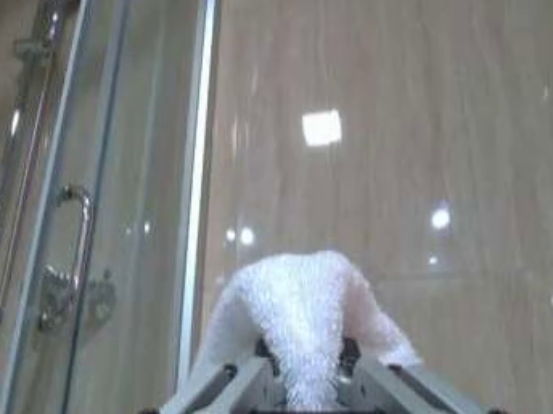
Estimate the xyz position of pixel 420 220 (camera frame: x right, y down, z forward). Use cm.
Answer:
(30.0, 2.0, 108.3)

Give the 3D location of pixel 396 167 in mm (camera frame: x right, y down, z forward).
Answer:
(261, -66, 1132)

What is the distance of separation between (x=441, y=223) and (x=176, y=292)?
0.557m

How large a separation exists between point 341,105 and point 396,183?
0.199 metres

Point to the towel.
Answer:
(296, 308)

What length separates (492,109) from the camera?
1137 millimetres

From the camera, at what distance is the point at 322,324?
0.674 ft

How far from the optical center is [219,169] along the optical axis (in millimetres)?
1213

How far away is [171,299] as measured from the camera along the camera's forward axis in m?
1.048

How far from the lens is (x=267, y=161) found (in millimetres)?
1198

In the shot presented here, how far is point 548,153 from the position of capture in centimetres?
107.9

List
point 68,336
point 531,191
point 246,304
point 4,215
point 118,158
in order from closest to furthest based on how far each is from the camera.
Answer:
point 246,304 < point 68,336 < point 118,158 < point 531,191 < point 4,215

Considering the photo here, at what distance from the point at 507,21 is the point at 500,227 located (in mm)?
402

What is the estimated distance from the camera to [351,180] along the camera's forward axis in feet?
3.750

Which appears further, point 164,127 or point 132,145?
point 164,127

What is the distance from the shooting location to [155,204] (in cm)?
100.3

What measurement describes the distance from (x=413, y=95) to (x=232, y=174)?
1.439 feet

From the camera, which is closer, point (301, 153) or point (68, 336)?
point (68, 336)
